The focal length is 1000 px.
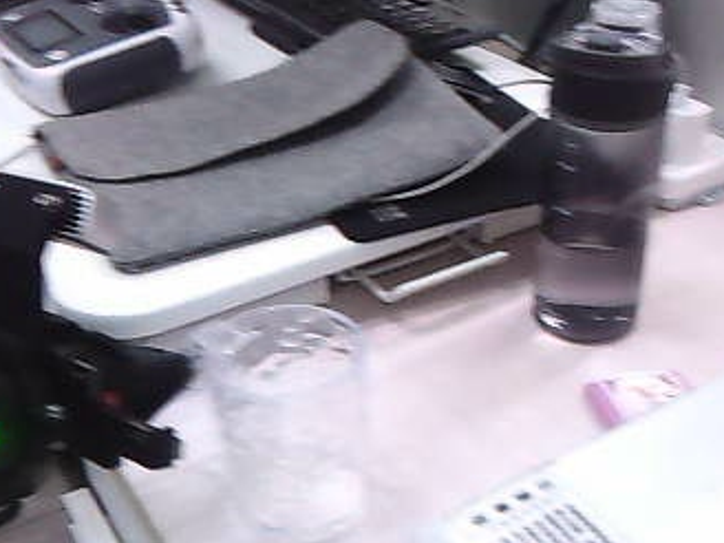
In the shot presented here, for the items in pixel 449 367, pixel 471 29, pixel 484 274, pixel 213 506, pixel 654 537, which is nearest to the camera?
pixel 654 537

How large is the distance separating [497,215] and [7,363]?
0.369 meters

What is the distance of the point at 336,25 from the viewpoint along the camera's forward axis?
0.870 meters

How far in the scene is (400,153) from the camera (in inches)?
27.49

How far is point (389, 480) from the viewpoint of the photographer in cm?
53.7

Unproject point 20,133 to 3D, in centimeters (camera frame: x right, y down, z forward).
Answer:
(-27.6, -11.0, 84.7)

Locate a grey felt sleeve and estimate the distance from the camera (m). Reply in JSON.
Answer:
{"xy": [279, 135], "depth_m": 0.725}

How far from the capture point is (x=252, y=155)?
720 millimetres

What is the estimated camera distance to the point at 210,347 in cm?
49.1

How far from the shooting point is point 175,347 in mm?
611

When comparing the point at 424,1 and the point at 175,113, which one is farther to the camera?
the point at 424,1

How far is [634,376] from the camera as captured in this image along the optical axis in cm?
59.8

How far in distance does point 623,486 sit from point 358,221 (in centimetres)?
43.9

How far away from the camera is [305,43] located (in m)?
0.871

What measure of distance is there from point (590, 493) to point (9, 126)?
73.6cm

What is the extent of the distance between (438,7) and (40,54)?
1.094ft

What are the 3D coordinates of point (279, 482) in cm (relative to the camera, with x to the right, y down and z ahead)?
(-4.1, 10.3, 48.5)

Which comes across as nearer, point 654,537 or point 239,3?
point 654,537
